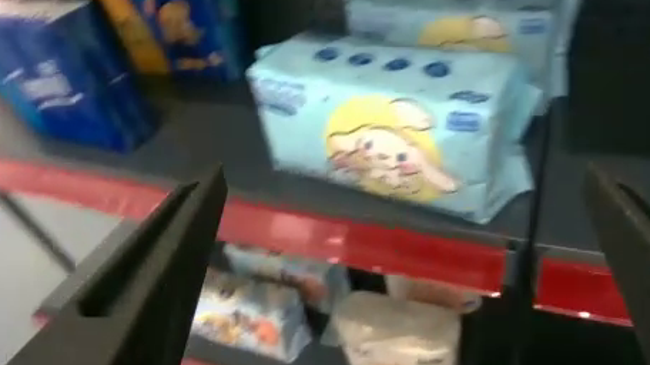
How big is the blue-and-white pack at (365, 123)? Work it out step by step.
Actual size: about 20.8 cm
Endpoints: (260, 112), (517, 141)
Size in pixels = sqrt((517 - 260)^2 + (141 - 112)^2) = 259 px
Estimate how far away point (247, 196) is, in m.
0.416
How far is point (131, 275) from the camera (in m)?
0.090
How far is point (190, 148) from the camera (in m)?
0.486
